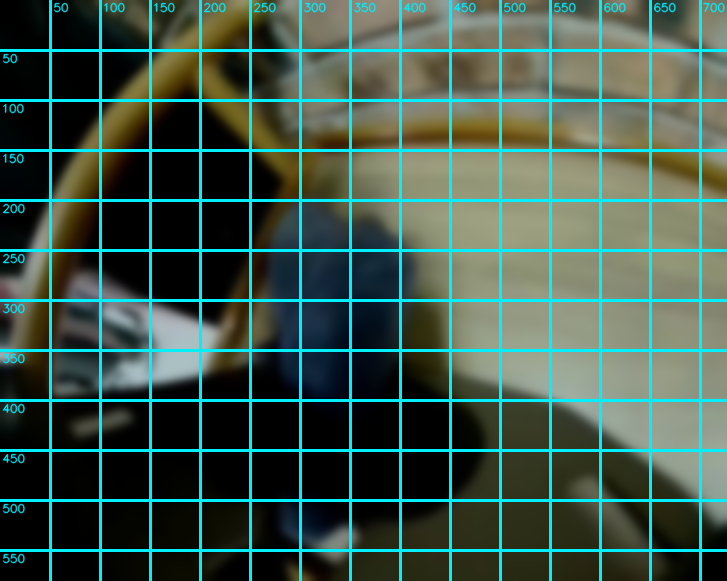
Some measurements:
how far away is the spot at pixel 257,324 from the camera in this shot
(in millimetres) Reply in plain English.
In camera coordinates, the spot at pixel 257,324 has a depth of 133 mm.
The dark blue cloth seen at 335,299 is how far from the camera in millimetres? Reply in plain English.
Seen from the camera, the dark blue cloth seen at 335,299 lies at a depth of 87 mm.
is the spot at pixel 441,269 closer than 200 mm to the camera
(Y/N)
Y.
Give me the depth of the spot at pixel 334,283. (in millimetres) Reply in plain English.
From the viewpoint of this photo, the spot at pixel 334,283 is 90 mm away.
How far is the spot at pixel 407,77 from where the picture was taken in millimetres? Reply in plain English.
The estimated depth of the spot at pixel 407,77 from the camera is 116 mm.
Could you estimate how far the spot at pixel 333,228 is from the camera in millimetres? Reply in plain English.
The photo places the spot at pixel 333,228 at a depth of 105 mm.
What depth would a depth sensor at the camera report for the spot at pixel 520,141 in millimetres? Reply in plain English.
In camera coordinates, the spot at pixel 520,141 has a depth of 89 mm.
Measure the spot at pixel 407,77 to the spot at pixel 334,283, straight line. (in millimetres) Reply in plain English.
Between the spot at pixel 407,77 and the spot at pixel 334,283, the distance is 161 mm.
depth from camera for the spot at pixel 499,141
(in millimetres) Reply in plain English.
The spot at pixel 499,141 lies at roughly 94 mm from the camera.
